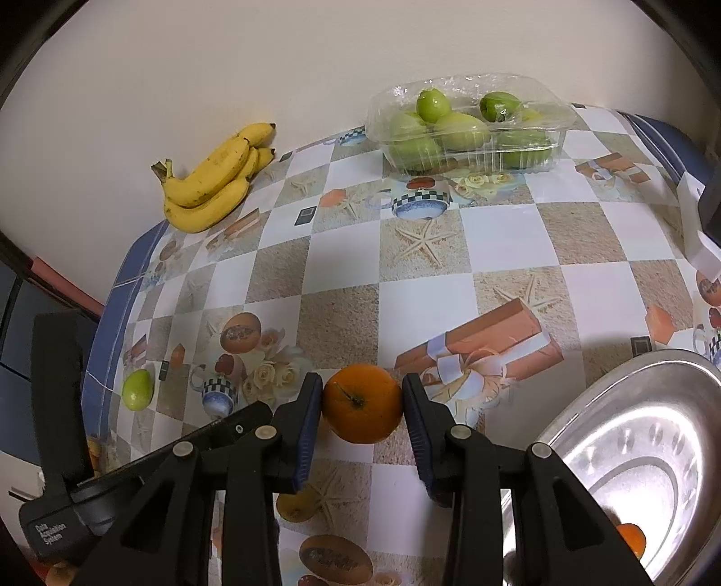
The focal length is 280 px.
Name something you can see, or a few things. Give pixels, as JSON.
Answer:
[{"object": "metal bowl", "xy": [631, 450]}]

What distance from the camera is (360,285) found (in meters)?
0.205

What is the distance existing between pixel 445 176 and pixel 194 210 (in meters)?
0.342

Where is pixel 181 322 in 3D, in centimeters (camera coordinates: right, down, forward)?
(-21.3, 1.5, 28.1)

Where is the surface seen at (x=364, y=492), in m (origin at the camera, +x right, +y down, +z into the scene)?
(0.003, 0.112, 0.144)

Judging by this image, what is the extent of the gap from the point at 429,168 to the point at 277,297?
180mm

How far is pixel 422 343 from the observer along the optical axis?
171 millimetres

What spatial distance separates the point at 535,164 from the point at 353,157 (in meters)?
0.202

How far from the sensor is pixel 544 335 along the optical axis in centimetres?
14.2

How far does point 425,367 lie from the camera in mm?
163

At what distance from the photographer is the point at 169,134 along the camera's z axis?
313 millimetres

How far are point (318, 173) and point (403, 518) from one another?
0.341m

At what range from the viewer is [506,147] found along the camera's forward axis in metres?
0.174

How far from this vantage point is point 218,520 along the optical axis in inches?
6.14

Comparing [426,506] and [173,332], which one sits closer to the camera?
[426,506]

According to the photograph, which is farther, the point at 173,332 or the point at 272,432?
the point at 173,332

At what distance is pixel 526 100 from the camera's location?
8.21 inches

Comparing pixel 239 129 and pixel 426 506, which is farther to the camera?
pixel 239 129
